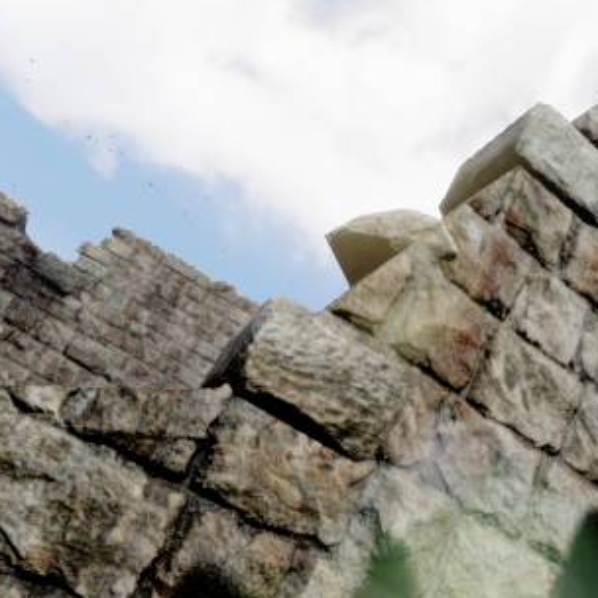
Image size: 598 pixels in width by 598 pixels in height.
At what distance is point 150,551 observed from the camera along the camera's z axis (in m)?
2.22

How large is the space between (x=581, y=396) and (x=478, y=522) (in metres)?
0.97

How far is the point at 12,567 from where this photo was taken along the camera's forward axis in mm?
2085

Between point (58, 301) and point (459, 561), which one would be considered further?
point (58, 301)

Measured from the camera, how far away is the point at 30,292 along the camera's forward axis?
11.5m

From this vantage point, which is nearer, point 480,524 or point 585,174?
point 480,524

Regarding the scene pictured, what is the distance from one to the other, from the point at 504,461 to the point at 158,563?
1.61 meters

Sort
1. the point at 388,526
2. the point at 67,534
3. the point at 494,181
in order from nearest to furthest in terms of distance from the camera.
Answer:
the point at 67,534, the point at 388,526, the point at 494,181

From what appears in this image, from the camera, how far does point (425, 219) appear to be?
314 cm

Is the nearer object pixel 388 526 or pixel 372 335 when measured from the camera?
pixel 388 526

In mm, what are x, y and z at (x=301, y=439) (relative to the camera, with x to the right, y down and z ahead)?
(12, 566, 2539)

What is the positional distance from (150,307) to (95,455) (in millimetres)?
15134

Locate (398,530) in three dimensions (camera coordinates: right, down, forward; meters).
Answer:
(0.41, 0.98, 2.56)

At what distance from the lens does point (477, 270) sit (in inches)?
123

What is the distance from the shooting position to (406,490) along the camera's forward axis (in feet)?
8.62

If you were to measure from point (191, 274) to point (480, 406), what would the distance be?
600 inches

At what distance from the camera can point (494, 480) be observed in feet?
9.18

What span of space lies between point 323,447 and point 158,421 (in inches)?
25.4

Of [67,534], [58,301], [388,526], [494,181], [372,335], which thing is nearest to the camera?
[67,534]

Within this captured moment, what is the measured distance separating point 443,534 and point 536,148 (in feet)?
7.17

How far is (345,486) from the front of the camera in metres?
2.54

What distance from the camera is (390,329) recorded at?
2843 millimetres

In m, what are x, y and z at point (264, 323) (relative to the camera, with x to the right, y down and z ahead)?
(-0.13, 0.10, 2.63)
